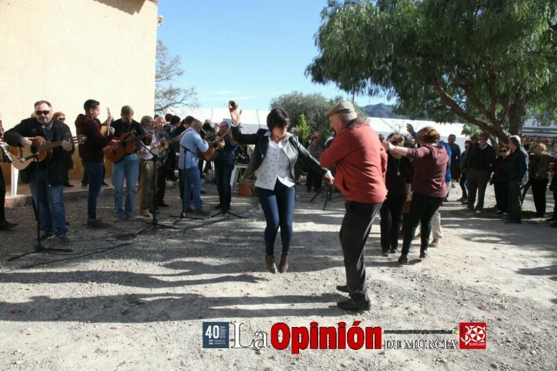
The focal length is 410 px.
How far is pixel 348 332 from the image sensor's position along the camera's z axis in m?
3.51

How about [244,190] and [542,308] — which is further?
[244,190]

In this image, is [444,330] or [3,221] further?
[3,221]

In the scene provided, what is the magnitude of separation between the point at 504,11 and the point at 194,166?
726 centimetres

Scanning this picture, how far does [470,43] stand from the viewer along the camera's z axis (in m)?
9.41

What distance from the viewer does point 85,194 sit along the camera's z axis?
367 inches

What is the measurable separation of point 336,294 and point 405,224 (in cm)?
193

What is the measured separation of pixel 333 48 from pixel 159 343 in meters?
9.27

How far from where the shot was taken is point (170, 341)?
10.6 feet

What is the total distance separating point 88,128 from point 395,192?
4624mm

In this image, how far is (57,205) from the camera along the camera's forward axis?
5.43m

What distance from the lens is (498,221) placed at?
9109mm

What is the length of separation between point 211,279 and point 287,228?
3.38 ft

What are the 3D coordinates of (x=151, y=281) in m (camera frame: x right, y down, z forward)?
(-1.39, 1.04, 4.52)

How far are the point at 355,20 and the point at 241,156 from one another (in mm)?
4788

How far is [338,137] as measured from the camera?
3787 mm

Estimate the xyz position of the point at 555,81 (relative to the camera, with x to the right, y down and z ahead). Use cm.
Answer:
(674, -253, 1005)

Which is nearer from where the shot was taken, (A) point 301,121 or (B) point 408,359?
(B) point 408,359

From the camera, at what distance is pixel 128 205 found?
7.37m

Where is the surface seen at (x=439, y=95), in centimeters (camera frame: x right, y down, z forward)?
(482, -269, 1237)

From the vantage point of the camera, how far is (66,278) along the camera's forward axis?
14.6ft

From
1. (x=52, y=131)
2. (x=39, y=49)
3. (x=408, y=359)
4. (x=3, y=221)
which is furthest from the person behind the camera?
(x=39, y=49)

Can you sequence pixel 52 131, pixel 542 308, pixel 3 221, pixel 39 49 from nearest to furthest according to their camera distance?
pixel 542 308
pixel 52 131
pixel 3 221
pixel 39 49
